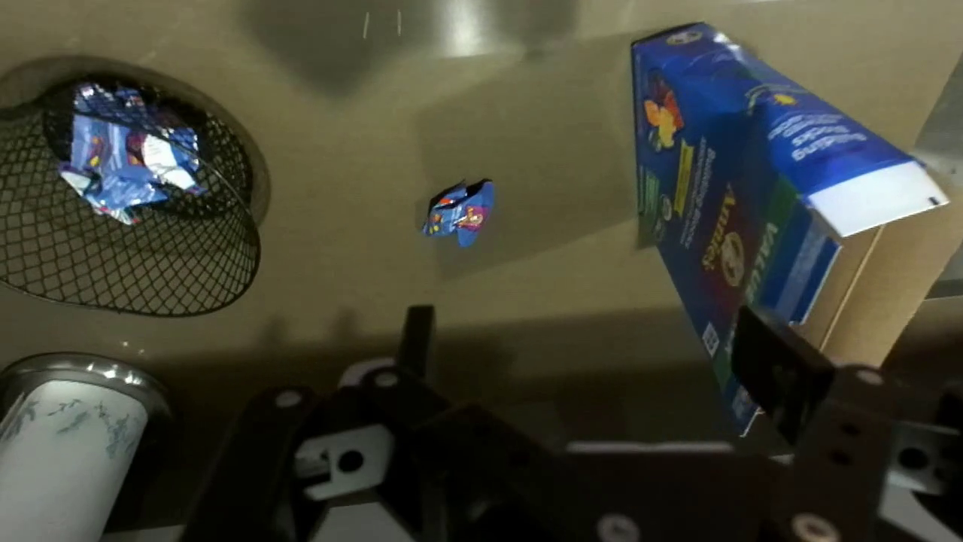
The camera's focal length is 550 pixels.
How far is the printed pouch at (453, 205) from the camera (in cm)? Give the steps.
Physical size ≈ 5.6 cm
Edges: (431, 199), (488, 217)
Size in pixels = √((488 - 431)² + (217 - 199)²) = 60 px
Distance = focal length · physical size / size in pixels = 550 · 5.6 / 60 = 51.3 cm
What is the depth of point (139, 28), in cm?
38.9
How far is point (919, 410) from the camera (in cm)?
11.3
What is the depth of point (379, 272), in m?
0.56
